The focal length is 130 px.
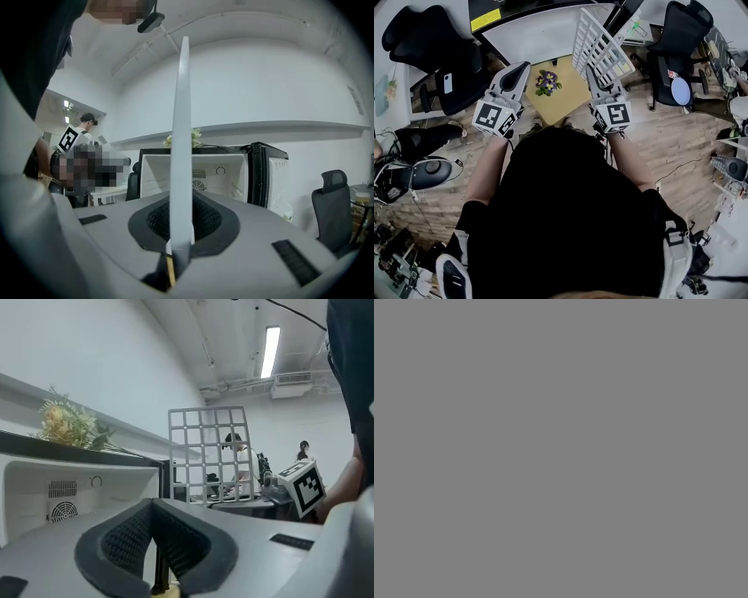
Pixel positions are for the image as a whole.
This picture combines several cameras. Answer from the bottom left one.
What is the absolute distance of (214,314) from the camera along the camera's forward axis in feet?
4.572

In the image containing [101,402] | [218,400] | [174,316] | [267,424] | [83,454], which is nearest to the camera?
[83,454]

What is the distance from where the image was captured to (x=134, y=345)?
90.9 cm

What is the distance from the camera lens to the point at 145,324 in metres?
1.054

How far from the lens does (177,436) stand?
5.733 feet

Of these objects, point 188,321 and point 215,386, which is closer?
point 188,321

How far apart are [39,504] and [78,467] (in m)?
0.235

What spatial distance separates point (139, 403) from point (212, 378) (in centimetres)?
224.4

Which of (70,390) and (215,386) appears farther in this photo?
(215,386)

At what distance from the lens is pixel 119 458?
23.8cm

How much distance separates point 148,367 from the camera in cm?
110.4

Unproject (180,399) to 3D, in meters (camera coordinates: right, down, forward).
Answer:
(-0.073, -0.711, 1.888)

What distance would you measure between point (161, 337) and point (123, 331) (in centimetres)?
86.6

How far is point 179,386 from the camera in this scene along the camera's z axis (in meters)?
1.888

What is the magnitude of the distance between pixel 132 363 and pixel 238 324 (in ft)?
6.036

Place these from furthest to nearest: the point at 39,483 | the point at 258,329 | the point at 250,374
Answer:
the point at 250,374, the point at 258,329, the point at 39,483

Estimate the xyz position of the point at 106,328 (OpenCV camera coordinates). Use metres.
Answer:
(-0.518, -0.845, 0.601)

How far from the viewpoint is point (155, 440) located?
1.387 m

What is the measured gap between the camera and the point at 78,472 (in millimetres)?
314

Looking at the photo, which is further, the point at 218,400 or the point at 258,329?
the point at 218,400

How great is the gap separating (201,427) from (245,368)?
3.043 m

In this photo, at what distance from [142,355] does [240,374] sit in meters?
2.466

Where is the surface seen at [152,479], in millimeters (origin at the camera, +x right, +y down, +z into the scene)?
(-103, 98, 401)
